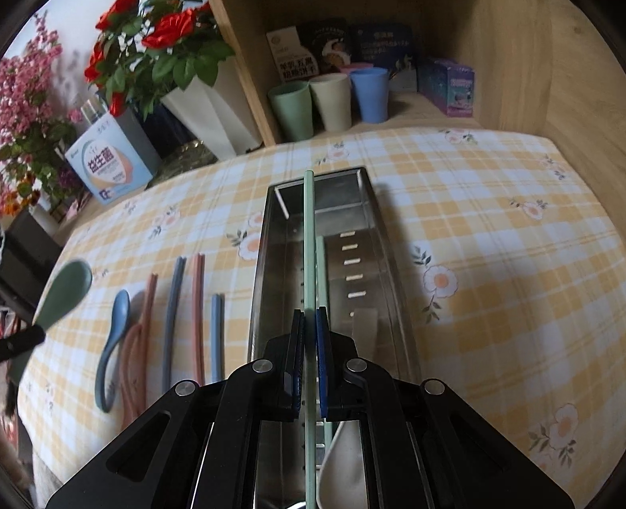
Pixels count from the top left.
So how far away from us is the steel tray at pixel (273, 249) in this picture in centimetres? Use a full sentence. Judging by eye, the steel tray at pixel (273, 249) is 19.9 cm from the camera.
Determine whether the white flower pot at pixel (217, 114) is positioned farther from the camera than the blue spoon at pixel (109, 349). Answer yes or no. Yes.
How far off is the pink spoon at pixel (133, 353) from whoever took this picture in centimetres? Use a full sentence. Along the camera's viewing axis, the pink spoon at pixel (133, 353) is 19.6 cm out.
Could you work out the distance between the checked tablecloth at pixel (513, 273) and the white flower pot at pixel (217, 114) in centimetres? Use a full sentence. The real-world distance between the checked tablecloth at pixel (513, 273) and the white flower pot at pixel (217, 114) is approximately 45.7 cm.
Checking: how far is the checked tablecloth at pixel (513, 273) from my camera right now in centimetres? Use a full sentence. The checked tablecloth at pixel (513, 273) lies at roughly 16.4 cm from the camera.
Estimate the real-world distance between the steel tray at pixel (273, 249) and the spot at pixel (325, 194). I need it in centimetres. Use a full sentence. From the steel tray at pixel (273, 249) to the spot at pixel (325, 194) it is 8.3 cm.
